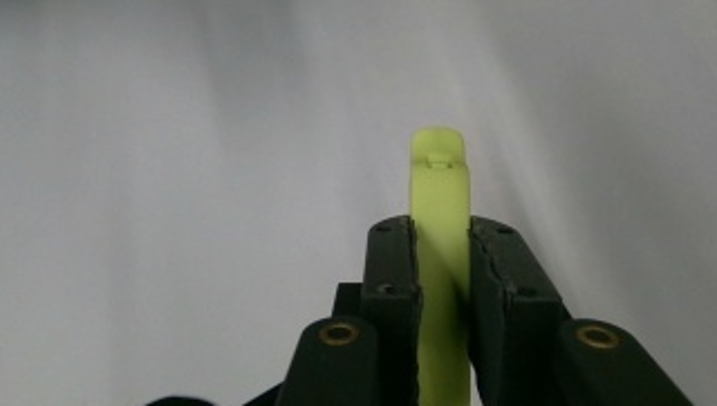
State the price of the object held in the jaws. The photo doesn't show its price, so I can't tell.
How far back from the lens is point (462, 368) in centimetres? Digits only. 8.7
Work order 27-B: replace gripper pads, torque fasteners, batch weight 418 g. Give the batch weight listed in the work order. 418 g
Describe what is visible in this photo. A black two-fingered gripper holds a long, narrow yellow-green object with a rounded tip between its jaws. The background is a plain, pale grey or white surface with soft shadows.
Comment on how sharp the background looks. Soft and blurry.
